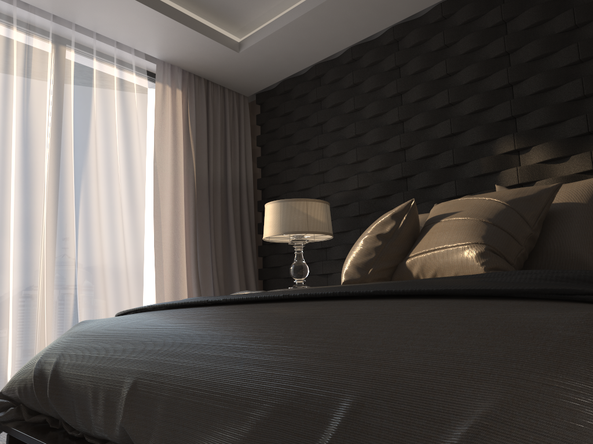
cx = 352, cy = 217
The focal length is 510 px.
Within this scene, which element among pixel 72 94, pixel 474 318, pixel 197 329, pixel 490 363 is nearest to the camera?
pixel 490 363

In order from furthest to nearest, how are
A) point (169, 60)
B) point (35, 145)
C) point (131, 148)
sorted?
point (169, 60) > point (131, 148) > point (35, 145)

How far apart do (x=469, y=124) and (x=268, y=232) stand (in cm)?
142

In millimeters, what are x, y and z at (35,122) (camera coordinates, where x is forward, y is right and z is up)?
(3108, -1933, 578)

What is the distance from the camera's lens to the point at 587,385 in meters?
0.56

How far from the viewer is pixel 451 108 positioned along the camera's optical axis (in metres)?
3.25

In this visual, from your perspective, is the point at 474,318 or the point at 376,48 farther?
the point at 376,48

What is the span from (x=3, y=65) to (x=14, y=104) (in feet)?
0.83

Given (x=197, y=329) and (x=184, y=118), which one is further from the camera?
(x=184, y=118)

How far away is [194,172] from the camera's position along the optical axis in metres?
4.01

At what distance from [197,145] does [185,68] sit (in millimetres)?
622

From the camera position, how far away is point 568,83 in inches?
107

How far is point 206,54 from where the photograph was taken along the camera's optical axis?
12.8 feet

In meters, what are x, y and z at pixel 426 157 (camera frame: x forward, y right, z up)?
(3.34, 0.49, 0.39)

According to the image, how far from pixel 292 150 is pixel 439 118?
144 cm

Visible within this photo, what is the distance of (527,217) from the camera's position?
1928 mm

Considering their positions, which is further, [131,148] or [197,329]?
[131,148]

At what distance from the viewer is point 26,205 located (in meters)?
3.05

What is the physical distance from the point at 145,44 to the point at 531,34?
105 inches

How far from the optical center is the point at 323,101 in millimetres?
4081

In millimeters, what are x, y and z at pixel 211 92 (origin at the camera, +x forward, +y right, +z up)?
(4375, -1209, 1073)

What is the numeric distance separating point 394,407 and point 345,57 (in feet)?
11.7

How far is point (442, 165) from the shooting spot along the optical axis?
323 cm
